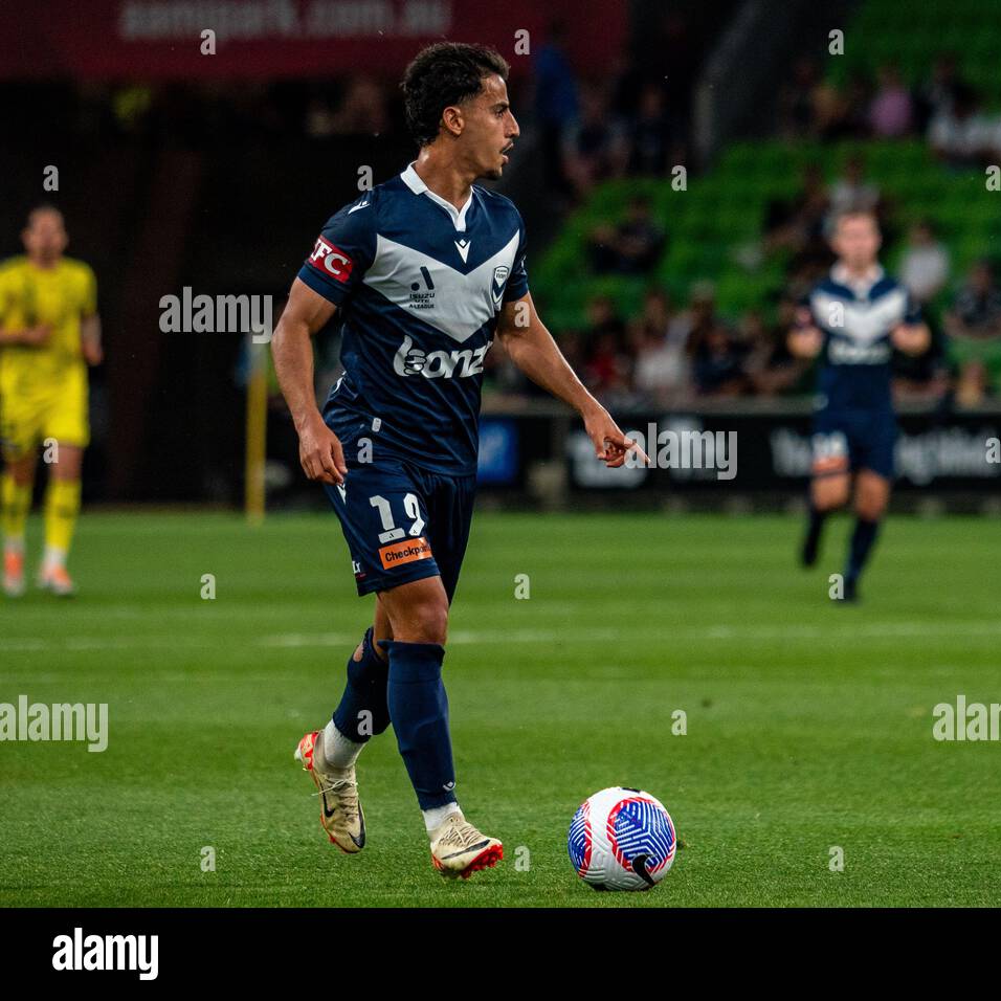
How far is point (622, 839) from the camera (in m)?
6.684
